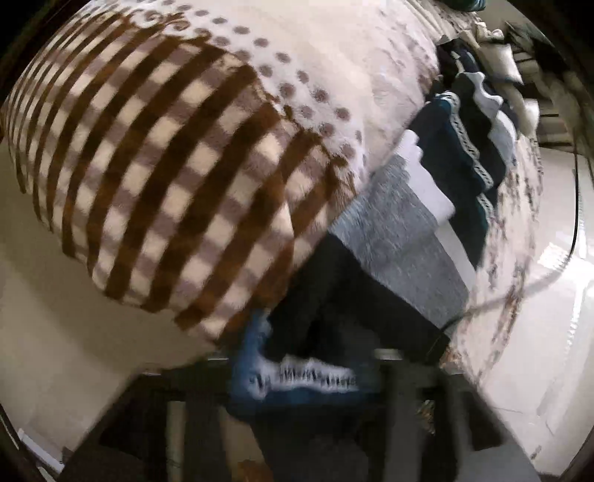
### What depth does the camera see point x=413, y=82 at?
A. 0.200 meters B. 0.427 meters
A

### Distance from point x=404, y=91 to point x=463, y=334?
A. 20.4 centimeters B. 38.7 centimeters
B

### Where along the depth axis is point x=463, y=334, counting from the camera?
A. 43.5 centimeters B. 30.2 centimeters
B

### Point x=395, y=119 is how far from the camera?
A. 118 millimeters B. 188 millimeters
B

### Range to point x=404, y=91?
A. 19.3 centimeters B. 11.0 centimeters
A

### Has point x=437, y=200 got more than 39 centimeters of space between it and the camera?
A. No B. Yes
A

